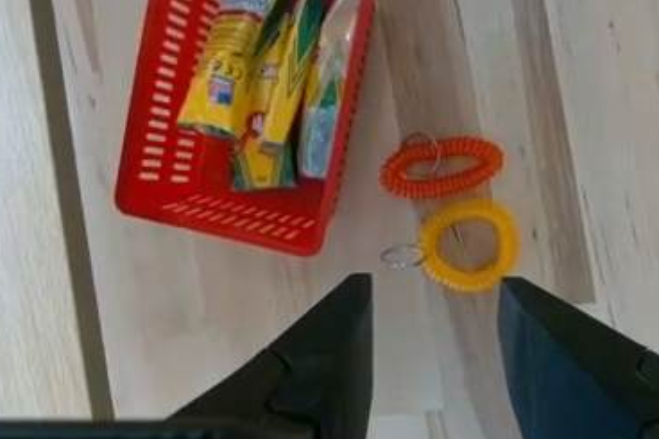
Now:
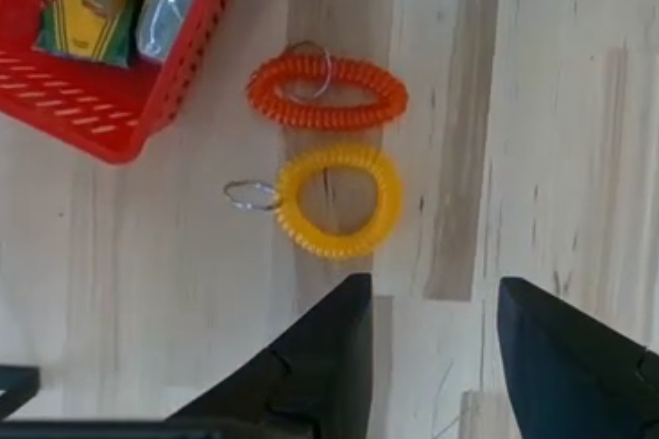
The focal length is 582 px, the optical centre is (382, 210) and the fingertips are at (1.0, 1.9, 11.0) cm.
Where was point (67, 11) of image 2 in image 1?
[248, 159]
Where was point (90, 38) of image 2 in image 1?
[267, 173]
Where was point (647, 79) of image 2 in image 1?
out of view
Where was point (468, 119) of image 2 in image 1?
[554, 158]
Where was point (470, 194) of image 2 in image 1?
[572, 216]
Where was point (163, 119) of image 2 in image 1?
[330, 216]
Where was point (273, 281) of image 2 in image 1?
[431, 319]
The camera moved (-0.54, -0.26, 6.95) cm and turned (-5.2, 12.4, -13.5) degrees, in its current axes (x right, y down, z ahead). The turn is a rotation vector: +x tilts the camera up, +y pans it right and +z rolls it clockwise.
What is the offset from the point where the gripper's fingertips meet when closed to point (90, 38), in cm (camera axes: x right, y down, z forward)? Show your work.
Match in image 1: (267, 173)
Lens distortion: small
Corrected for the turn = (267, 173) rotated by (5.2, -12.4, 13.5) degrees = (147, 72)
Disparity in x = 147 - 90 = 57 px
Pixels from centre = 147 - 382 = -235 px
Depth = (focal length * move right - pixels from centre * move ahead) / disparity = (582 * (-0.54) - (-235) * 6.95) / 57 = (-314.28 - (-1633.25)) / 57 = 1318.97 / 57 = 23.1 cm
Right of the camera = (x - centre x) * depth / focal length = (90 - 382) * 23.1 / 582 = -11.6 cm
Down from the camera = (y - centre y) * depth / focal length = (38 - 210) * 23.1 / 582 = -6.8 cm
From the fingertips = (right, down, depth) - fingertips = (-11.6, -6.8, 23.1) - (1.0, 1.9, 11.0) = (-12.6, -8.7, 12.1) cm
Would the fingertips close on that exact spot? no
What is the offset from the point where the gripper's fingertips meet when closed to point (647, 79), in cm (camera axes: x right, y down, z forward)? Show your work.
Match in image 1: out of view, so can't triangulate
Estimated depth ≈ 24.6 cm
Right of the camera = (x - centre x) * depth / focal length = (647 - 382) * 24.6 / 582 = 11.2 cm
Down from the camera = (y - centre y) * depth / focal length = (79 - 210) * 24.6 / 582 = -5.5 cm
From the fingertips = (right, down, depth) - fingertips = (11.2, -5.5, 24.6) - (1.0, 1.9, 11.0) = (10.2, -7.4, 13.6) cm
Would the fingertips close on that exact spot? no
